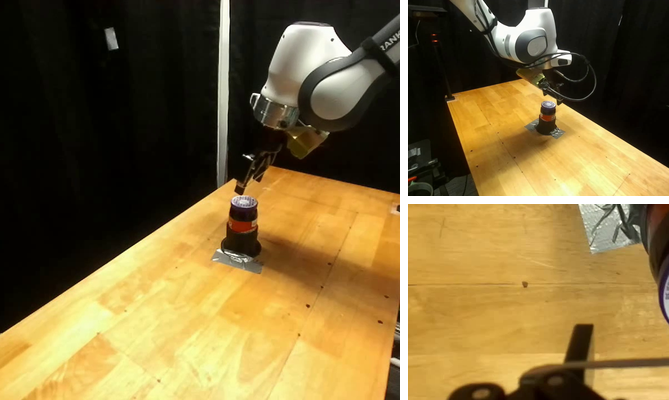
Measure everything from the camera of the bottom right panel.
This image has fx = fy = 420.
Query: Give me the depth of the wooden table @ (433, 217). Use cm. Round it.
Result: Around 33 centimetres.
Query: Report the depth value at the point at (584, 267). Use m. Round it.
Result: Close to 0.34 metres.
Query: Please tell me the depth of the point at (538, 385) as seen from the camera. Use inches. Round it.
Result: It's about 5 inches away.
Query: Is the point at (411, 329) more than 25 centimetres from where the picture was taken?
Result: Yes
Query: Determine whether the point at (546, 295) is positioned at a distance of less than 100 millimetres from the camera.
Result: No
